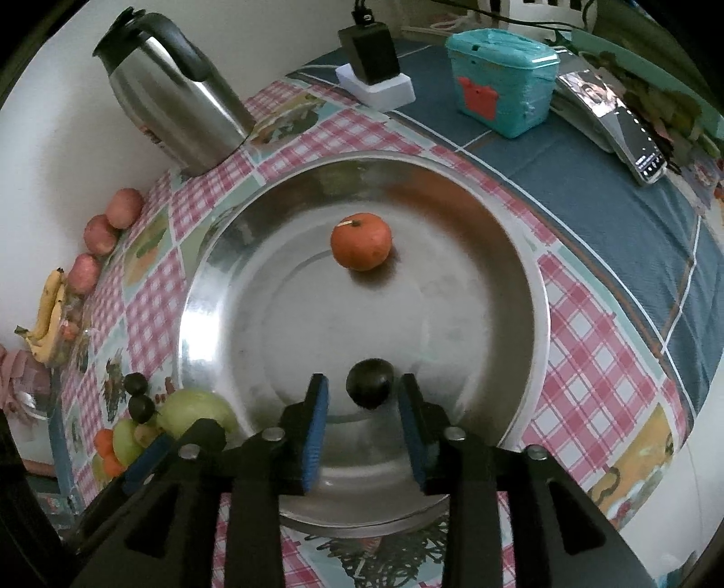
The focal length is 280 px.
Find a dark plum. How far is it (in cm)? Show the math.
Location: (369, 383)
Endpoints: (362, 408), (376, 358)
Size in the image = sqrt((376 - 362)**2 + (408 - 358)**2) = 52 px
Actual size ~ 2.6 cm
Depth = focal length * actual size / size in the image = 280 * 2.6 / 52 = 14.0 cm
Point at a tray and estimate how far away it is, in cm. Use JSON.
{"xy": [521, 253], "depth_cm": 11.9}
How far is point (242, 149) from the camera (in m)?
0.285
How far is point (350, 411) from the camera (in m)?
0.156
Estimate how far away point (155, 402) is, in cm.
20.6
